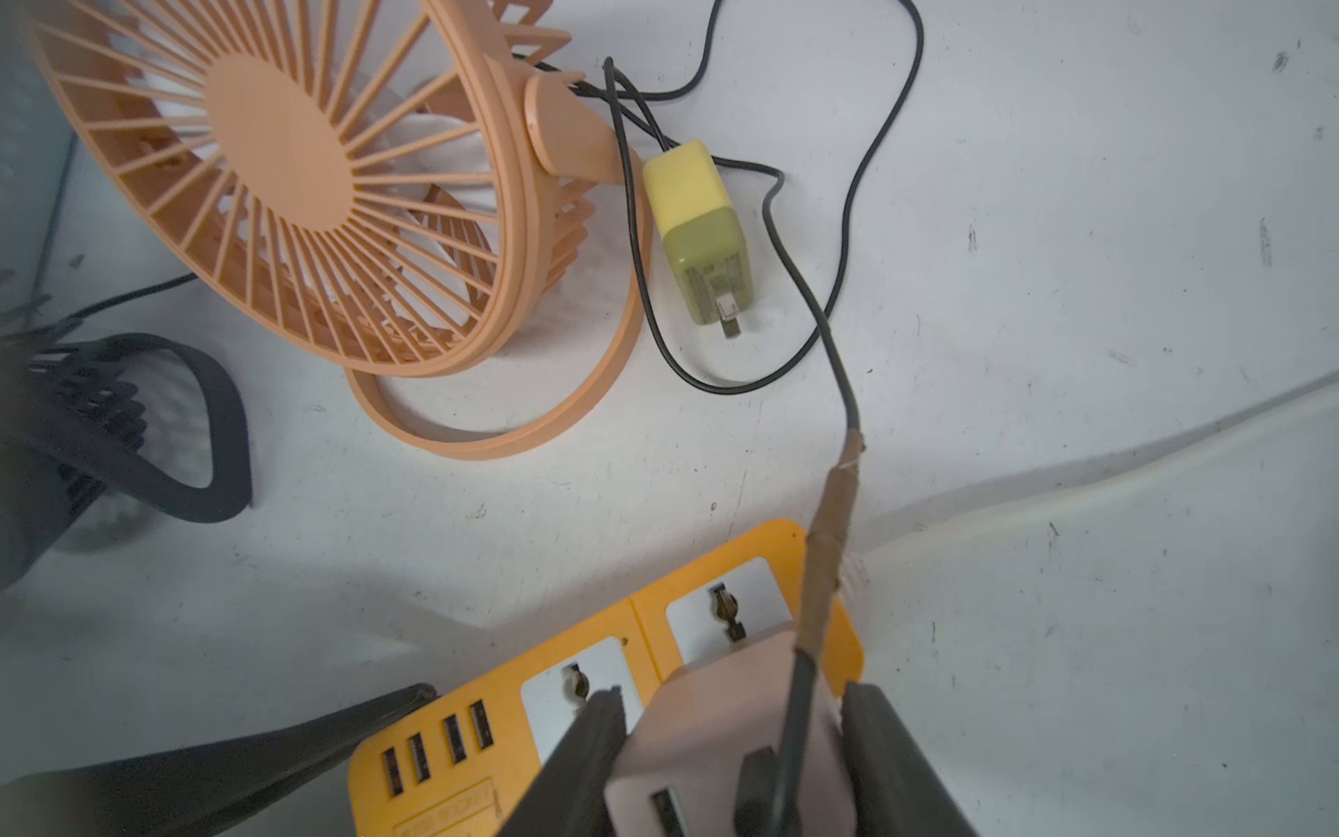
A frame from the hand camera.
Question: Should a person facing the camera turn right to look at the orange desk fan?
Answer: yes

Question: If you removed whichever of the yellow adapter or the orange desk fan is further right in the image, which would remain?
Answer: the orange desk fan

